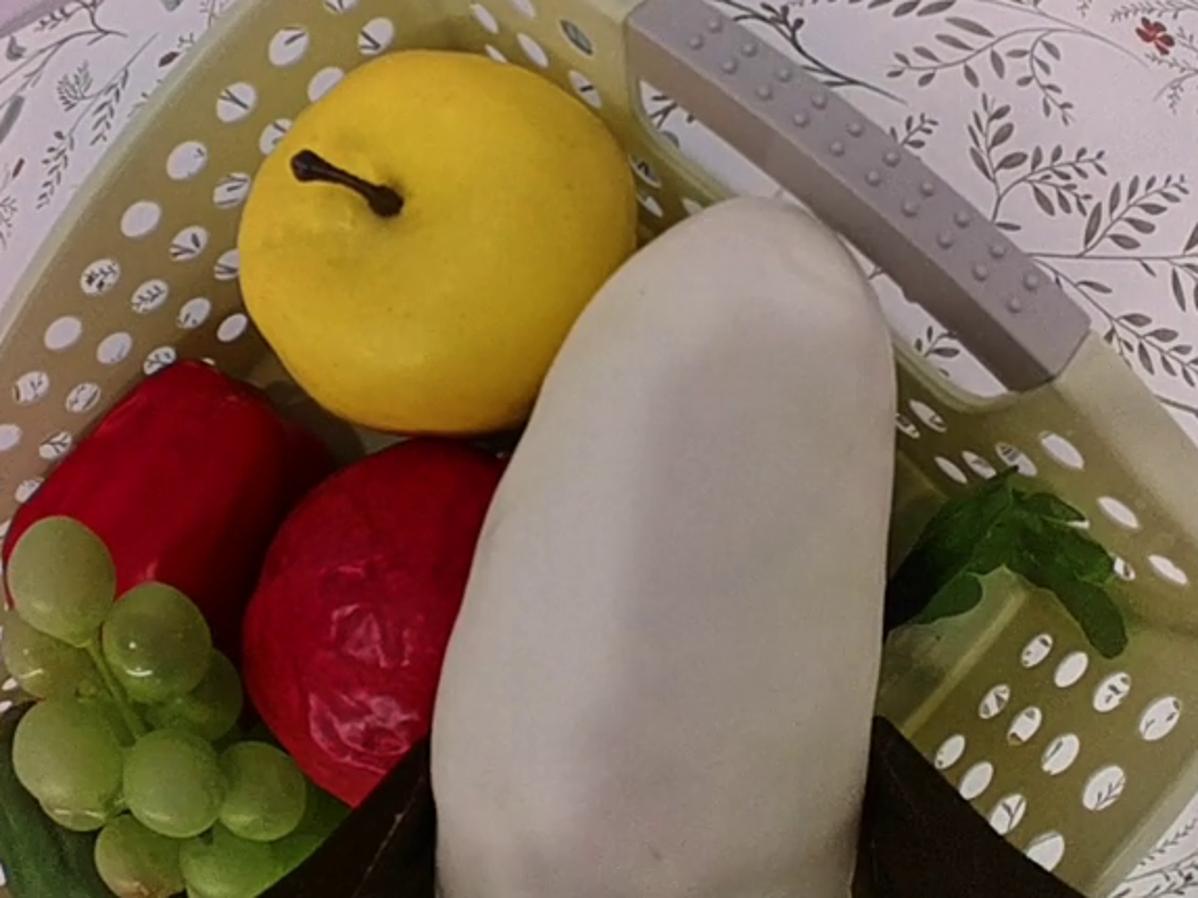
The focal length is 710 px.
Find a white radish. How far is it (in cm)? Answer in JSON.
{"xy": [652, 729], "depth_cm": 6.6}
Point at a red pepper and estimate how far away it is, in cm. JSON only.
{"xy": [188, 479], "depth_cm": 12.0}
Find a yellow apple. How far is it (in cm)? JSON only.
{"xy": [439, 218], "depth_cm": 10.7}
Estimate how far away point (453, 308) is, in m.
0.109
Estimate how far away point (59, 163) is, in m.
0.198
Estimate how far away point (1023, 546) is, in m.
0.134
